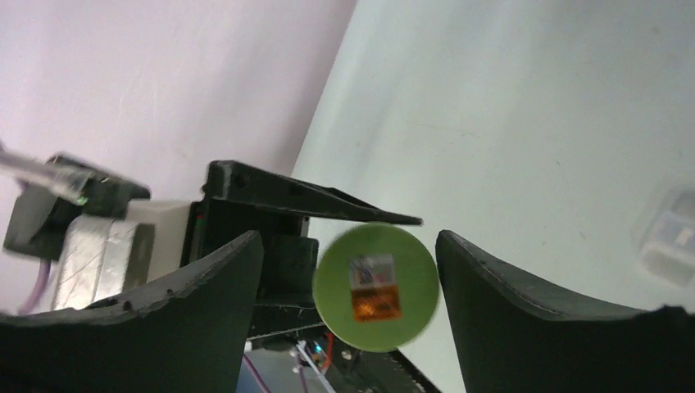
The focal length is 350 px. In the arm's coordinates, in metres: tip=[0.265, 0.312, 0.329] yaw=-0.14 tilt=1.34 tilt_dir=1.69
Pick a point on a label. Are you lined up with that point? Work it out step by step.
Label: at (372, 268)
Where the gripper would land, going straight down: (580, 285)
Offset right in the image ~ 0.012 m (measured parallel to the ground, though from here the point appears left of the landing spot)
Offset up in the image ~ -0.013 m (measured parallel to the ground, though from here the point appears above the landing spot)
Image right, in the arm's axes = (cos(yaw), sin(yaw)) = (cos(-0.14), sin(-0.14)) = (0.990, -0.140)
Image up, in the arm's axes = (-sin(yaw), cos(yaw)) = (0.140, 0.990)
Move = offset right * image right + offset up * image up = 0.012 * (0.990, -0.140) + (-0.013) * (0.140, 0.990) = (0.010, -0.015) m
Target = tip + move = (0.265, 0.312) + (0.010, -0.015) = (0.275, 0.297) m
Length of the move = sqrt(0.010**2 + (-0.015)**2) = 0.018 m
Lined up (within 0.02 m)? 0.018 < 0.02, so yes
